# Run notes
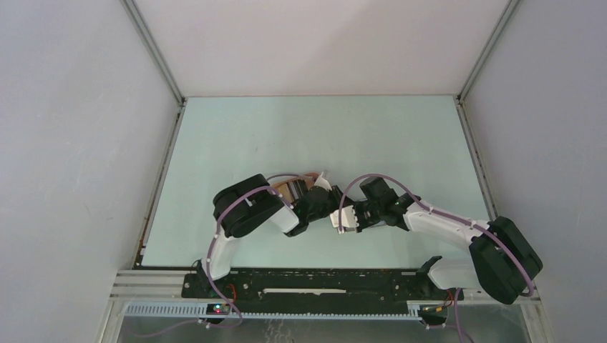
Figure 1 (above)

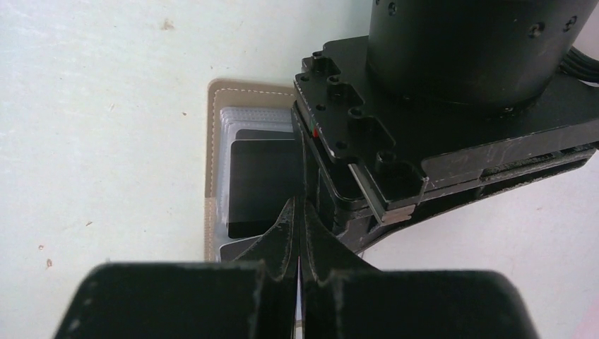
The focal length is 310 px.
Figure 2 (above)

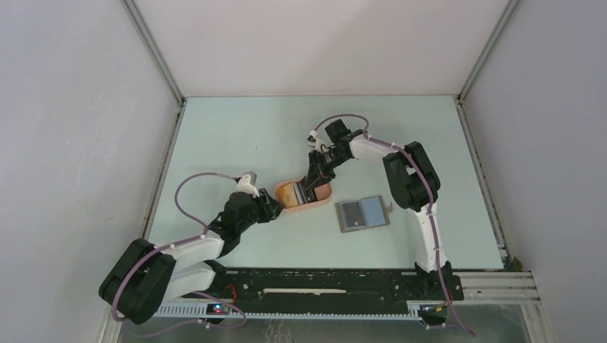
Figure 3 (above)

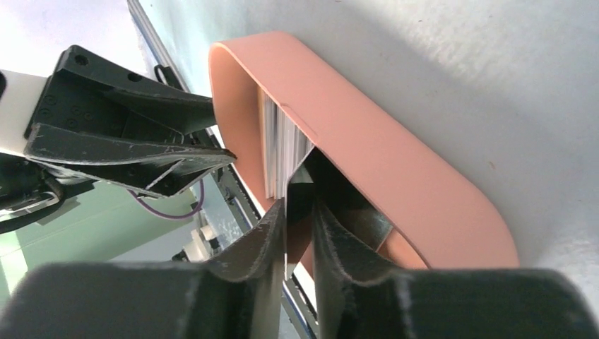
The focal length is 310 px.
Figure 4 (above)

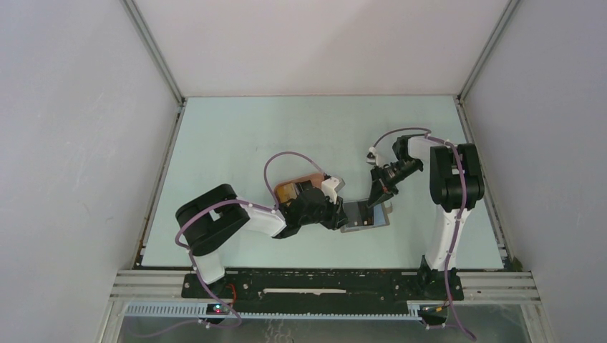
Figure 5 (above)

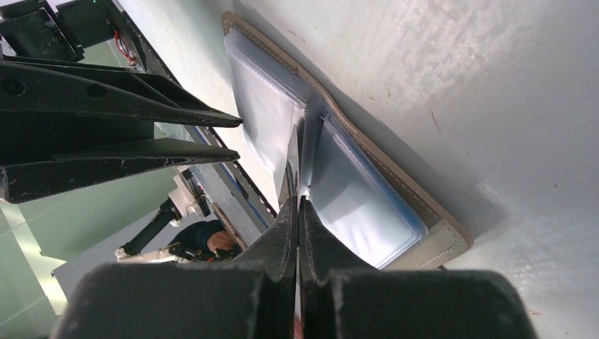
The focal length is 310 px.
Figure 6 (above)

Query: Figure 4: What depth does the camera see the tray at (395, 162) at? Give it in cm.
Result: 11.1 centimetres
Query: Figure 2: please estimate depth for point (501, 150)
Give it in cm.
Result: 8.4 centimetres
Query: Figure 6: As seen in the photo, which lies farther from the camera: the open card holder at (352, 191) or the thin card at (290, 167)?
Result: the thin card
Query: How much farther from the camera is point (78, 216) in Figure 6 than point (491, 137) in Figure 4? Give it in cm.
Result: 166.0 centimetres
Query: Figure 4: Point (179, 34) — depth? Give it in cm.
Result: 37.6 centimetres
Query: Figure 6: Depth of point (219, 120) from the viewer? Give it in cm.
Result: 19.4 centimetres
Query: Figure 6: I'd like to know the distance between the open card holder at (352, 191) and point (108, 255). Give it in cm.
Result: 229.9 centimetres
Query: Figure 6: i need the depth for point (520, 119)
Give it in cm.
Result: 7.5 centimetres
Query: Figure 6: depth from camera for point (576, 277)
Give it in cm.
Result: 8.6 centimetres
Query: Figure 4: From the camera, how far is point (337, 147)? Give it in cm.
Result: 11.1 centimetres
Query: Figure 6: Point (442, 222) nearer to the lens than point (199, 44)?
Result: yes
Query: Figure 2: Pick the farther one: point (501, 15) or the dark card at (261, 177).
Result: the dark card at (261, 177)
